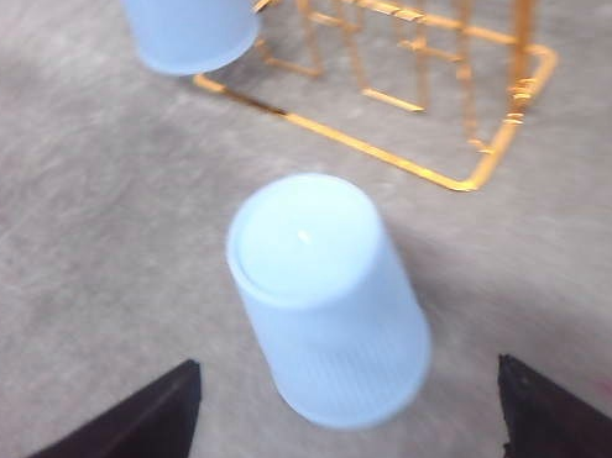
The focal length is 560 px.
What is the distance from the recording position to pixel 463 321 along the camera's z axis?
0.281 meters

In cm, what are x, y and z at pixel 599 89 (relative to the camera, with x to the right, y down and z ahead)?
(18.3, -8.7, 34.0)

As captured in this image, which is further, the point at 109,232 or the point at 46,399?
the point at 109,232

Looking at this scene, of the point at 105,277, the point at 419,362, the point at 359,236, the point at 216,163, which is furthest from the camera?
the point at 216,163

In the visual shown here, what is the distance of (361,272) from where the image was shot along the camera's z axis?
0.628ft

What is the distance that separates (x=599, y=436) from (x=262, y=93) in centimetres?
35.1

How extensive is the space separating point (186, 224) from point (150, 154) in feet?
0.224

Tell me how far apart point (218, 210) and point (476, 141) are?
0.165 meters

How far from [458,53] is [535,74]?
0.179 ft

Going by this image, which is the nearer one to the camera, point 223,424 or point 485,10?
point 223,424

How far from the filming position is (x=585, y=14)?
0.378 m

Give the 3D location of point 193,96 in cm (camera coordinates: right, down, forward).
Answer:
(-8.1, -9.5, 41.4)

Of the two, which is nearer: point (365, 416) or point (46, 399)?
point (365, 416)

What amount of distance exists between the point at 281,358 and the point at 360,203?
7.2 centimetres

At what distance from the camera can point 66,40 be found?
0.483 meters

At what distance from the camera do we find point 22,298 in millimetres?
348

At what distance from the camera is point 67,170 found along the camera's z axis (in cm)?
39.9

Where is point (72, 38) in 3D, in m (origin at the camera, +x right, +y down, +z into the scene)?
(-0.191, -0.156, 0.482)

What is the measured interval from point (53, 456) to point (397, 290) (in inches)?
6.10

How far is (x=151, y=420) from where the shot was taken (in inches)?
3.91

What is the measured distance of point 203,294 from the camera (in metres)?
0.323

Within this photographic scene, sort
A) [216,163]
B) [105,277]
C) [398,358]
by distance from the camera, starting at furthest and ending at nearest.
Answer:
[216,163]
[105,277]
[398,358]

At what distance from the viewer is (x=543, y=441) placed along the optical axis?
97mm
